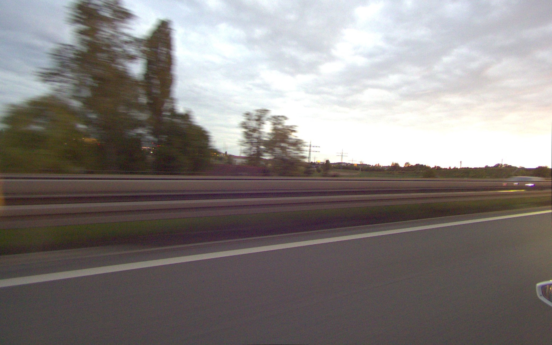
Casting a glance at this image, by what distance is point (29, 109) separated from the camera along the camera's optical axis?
129ft

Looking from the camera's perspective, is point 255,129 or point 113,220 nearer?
point 113,220

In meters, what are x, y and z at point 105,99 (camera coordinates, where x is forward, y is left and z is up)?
(43.07, 26.25, 11.02)

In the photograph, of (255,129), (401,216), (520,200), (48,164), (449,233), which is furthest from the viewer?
(255,129)

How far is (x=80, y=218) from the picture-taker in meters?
4.81

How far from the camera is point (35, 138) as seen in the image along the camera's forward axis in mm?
35668

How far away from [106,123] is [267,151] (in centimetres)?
2752

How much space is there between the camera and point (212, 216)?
6953 millimetres

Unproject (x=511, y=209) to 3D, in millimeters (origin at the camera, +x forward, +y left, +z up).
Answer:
(12307, -10142, -1461)

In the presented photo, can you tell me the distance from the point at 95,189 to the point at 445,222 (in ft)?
30.3

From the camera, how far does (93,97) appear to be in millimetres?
42561

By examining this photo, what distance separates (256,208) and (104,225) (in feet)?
10.3

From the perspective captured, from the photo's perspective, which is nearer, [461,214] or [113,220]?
[113,220]

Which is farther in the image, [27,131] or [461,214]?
[27,131]

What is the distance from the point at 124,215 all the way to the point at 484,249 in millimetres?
6964

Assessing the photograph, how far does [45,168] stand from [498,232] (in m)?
43.3

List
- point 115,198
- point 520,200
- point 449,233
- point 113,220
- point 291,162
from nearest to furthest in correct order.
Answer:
point 113,220
point 449,233
point 115,198
point 520,200
point 291,162

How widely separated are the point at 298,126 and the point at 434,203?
147 feet

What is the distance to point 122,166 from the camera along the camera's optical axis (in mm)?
57421

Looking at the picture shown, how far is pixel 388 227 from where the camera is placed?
7.62m

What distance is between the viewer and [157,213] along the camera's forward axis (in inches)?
214

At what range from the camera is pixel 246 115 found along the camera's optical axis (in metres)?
69.3

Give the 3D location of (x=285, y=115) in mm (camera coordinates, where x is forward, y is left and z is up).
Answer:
(67101, -1774, 13504)
